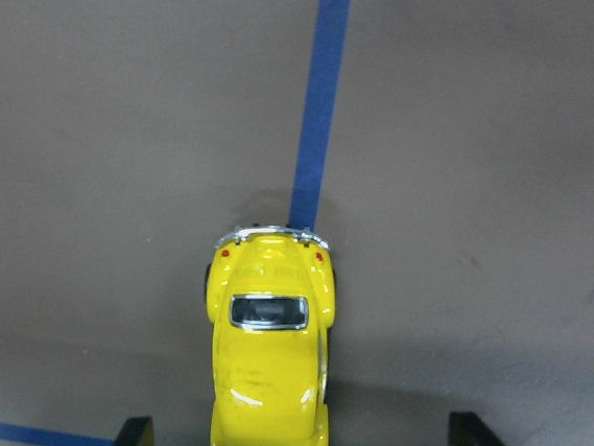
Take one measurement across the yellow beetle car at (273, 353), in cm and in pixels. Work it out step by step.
True size ≈ 4.1 cm
Endpoints: (212, 353), (327, 353)
Size in pixels = 327 - 212 = 115 px
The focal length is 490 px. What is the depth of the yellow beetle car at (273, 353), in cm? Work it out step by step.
Depth = focal length * true size / size in pixels = 490 * 4.1 / 115 = 17.5 cm
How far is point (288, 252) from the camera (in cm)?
16.9
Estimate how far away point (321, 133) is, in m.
0.17
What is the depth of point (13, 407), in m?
0.22
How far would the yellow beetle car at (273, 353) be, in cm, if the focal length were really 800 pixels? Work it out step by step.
Depth = focal length * true size / size in pixels = 800 * 4.1 / 115 = 28.5 cm
